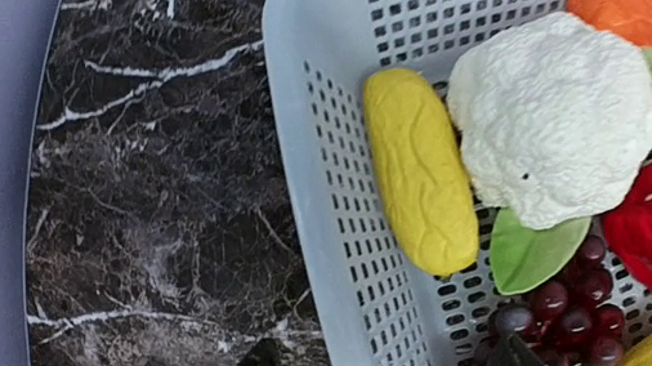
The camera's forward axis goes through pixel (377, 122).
How far is the cauliflower from the closed-fingertip point along each camera axis (x right, y down, z forward)? Report x, y, z in mm, measured from the fingertips.
[73, -63, 88]
